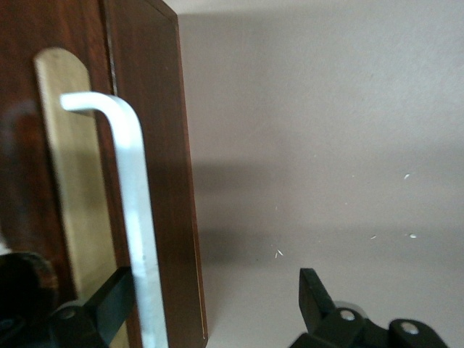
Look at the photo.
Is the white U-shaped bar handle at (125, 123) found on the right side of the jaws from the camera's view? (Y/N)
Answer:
N.
